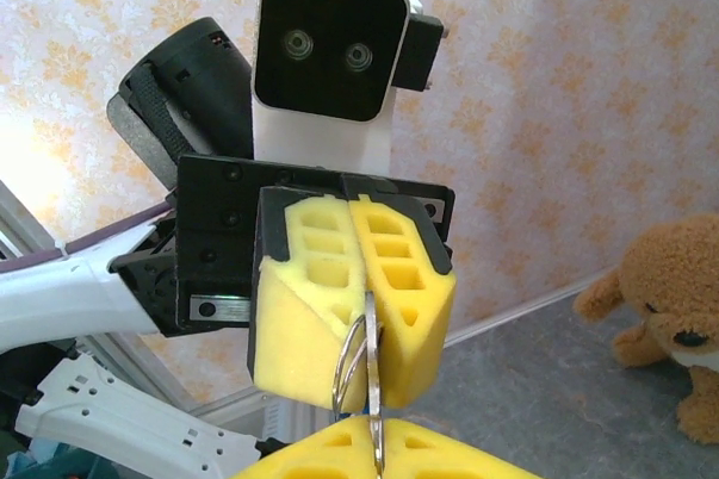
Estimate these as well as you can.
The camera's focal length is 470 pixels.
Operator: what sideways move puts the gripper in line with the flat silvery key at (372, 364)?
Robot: Left by 0.3 cm
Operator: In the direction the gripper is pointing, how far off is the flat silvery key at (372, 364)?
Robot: ~0.8 cm
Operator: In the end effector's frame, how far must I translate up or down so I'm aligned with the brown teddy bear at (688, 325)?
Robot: Down by 13.4 cm
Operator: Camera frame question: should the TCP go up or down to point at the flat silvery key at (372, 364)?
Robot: Up
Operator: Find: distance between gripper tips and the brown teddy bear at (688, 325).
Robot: ~37.1 cm
